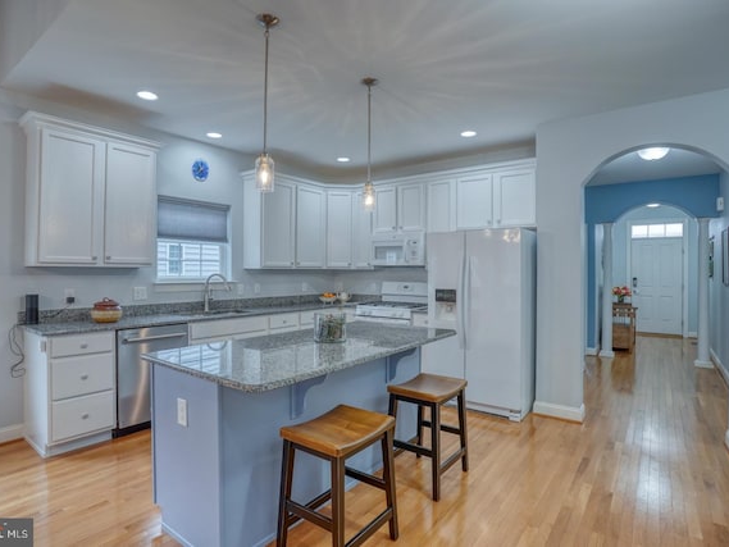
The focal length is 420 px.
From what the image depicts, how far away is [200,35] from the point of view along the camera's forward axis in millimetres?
2407

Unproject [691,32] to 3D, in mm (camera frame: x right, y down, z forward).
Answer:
(1839, -1357, 2438)

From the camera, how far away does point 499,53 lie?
2.63 metres

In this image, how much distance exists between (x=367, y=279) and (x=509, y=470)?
131 inches

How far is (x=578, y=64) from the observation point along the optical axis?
2793 mm

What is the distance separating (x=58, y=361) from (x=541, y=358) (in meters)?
3.91

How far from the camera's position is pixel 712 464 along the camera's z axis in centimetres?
293

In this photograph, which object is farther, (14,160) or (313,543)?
(14,160)

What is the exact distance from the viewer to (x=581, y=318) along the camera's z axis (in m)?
3.76

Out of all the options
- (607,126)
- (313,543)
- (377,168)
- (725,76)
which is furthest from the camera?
(377,168)

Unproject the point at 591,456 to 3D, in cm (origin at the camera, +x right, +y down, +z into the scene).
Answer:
(161, 130, 306)

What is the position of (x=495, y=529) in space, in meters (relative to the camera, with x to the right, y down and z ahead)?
(0.67, 1.31, 2.19)

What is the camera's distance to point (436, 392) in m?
2.51

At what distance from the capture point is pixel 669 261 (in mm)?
8430

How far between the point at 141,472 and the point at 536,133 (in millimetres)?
4245

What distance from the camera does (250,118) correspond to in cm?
374

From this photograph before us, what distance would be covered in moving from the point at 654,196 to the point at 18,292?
25.1 feet

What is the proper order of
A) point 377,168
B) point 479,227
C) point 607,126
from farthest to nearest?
point 377,168 → point 479,227 → point 607,126

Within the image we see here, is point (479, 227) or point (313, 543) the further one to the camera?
point (479, 227)

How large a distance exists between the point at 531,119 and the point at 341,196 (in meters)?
2.50

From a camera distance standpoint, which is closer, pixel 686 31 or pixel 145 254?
pixel 686 31

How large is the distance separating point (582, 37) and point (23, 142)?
13.0 feet

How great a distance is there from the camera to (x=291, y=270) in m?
5.40
